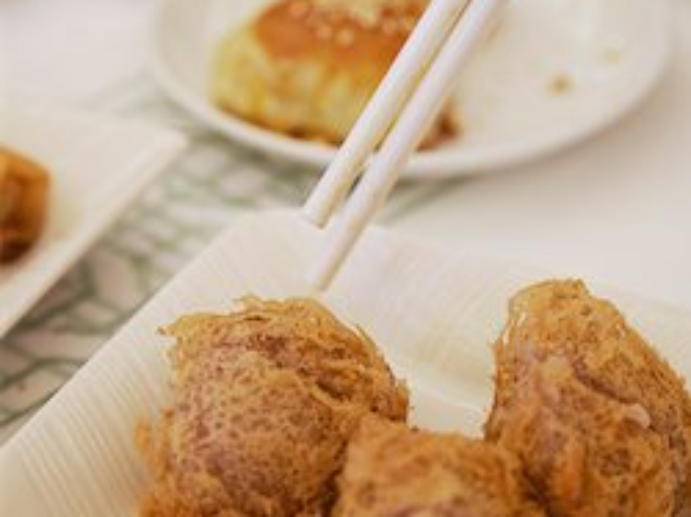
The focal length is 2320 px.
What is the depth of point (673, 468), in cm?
51.6
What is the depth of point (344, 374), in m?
0.526
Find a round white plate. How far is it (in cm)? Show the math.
Pixel: (498, 95)
Endpoints: (150, 34), (664, 62)
Apparent size = sqrt((664 - 150)^2 + (62 - 34)^2) = 515 px
True size: about 16.2 cm
Depth = focal length * true size / apparent size = 2320 * 16.2 / 515 = 73.0 cm
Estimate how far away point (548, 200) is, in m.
0.663
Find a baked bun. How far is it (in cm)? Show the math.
Pixel: (313, 64)
Endpoints: (214, 84), (402, 45)
Apparent size = sqrt((402 - 214)^2 + (84 - 45)^2) = 192 px
True size: about 5.6 cm
Depth = focal length * true size / apparent size = 2320 * 5.6 / 192 = 67.7 cm
